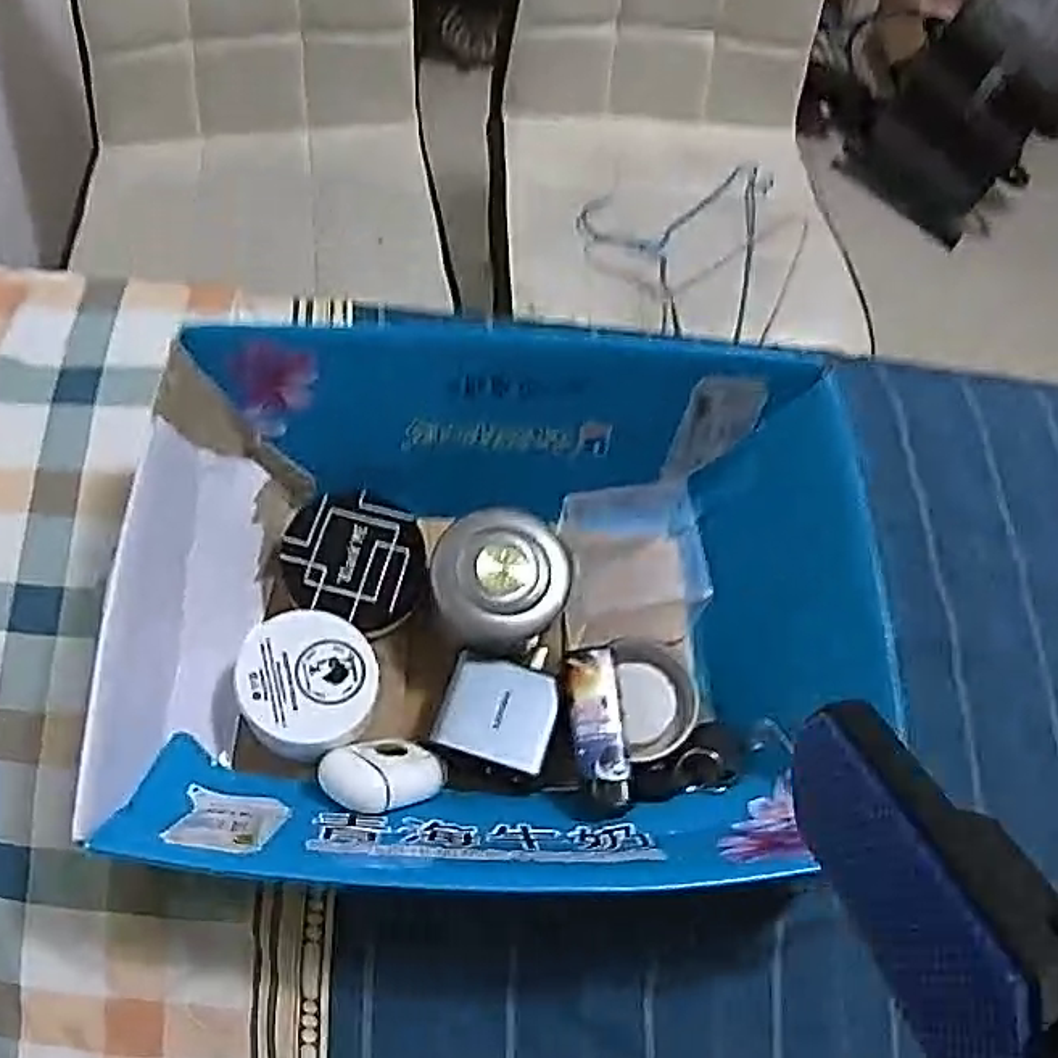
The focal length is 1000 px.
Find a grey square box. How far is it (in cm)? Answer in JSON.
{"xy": [501, 710], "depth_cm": 44.1}
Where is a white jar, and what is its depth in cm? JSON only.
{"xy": [308, 673], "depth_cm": 43.8}
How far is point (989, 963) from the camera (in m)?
0.06
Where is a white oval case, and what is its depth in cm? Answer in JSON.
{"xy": [376, 775], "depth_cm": 40.8}
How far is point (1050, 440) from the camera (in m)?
0.57
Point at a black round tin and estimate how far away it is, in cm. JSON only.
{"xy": [356, 557], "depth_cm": 48.0}
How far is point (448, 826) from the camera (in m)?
0.40
